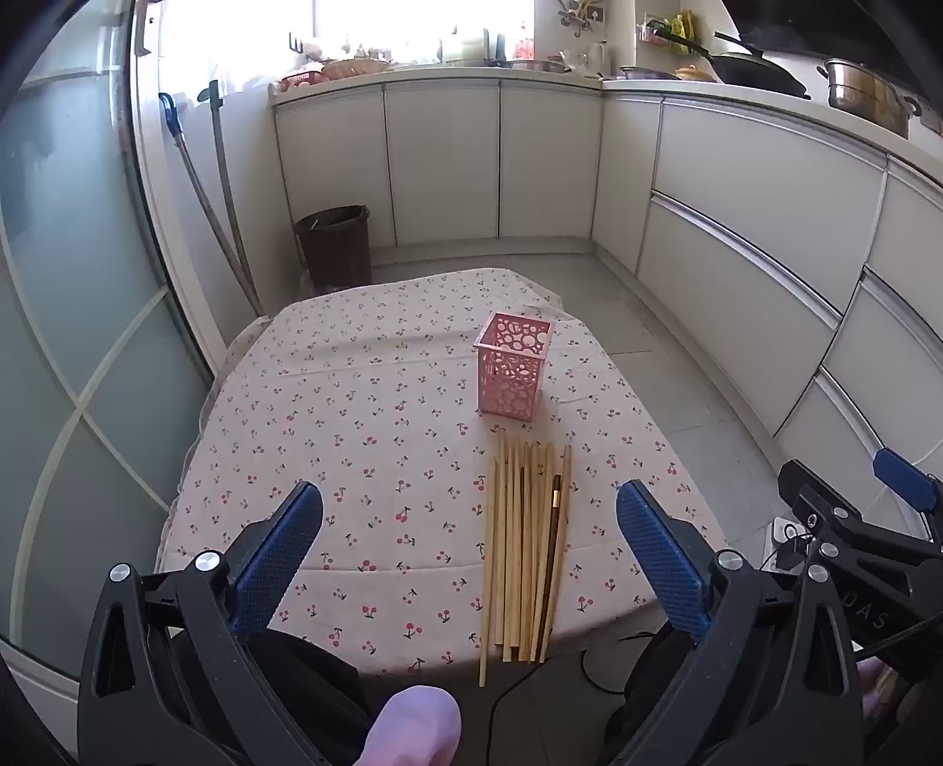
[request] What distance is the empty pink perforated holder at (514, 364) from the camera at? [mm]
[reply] The camera is 382 millimetres from the empty pink perforated holder at (514, 364).
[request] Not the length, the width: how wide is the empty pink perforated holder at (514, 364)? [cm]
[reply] Around 7.2 centimetres across.
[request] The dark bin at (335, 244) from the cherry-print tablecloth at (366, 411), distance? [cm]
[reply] It comes to 77.8 centimetres.
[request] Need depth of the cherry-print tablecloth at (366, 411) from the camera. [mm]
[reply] It's 453 millimetres away.
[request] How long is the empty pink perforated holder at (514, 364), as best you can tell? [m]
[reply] I make the empty pink perforated holder at (514, 364) about 0.122 metres.
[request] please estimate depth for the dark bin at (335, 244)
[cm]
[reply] It's 100.6 centimetres away.
